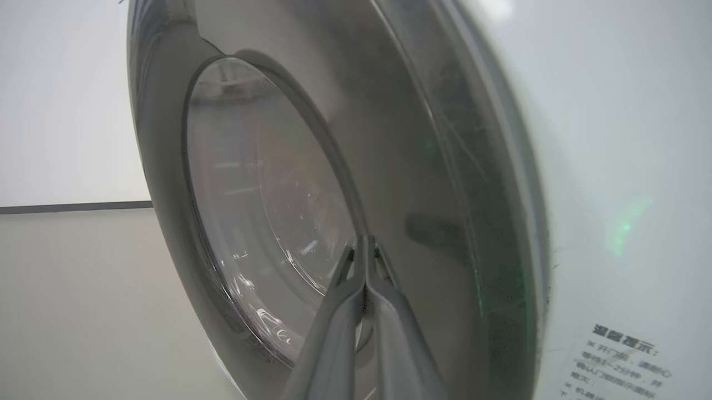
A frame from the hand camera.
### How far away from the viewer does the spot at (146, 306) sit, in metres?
About 0.77 metres from the camera.

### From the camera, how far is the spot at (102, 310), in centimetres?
74 centimetres.

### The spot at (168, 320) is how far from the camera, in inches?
Roughly 29 inches.

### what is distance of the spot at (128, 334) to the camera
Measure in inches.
About 27 inches.

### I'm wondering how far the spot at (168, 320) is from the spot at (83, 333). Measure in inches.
roughly 8 inches

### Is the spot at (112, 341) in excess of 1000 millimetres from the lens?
No.

